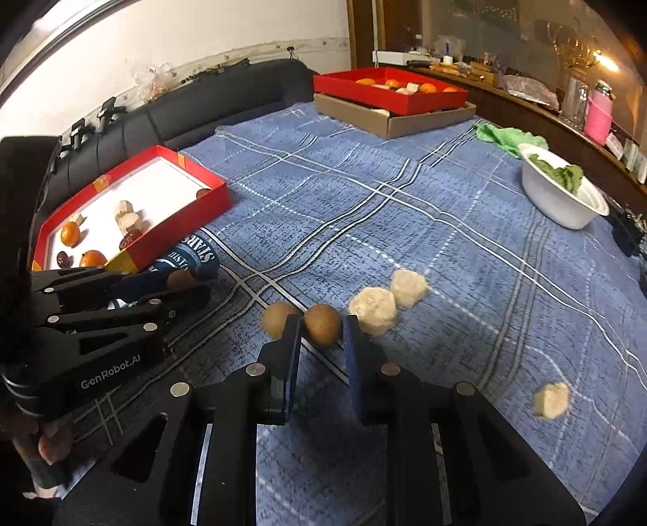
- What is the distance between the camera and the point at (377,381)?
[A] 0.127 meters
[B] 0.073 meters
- B
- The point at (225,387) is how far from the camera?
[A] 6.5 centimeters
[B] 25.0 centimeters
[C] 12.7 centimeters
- A
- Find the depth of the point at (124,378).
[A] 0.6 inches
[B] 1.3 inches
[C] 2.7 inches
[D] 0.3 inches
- C
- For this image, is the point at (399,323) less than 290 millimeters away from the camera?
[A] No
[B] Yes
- B
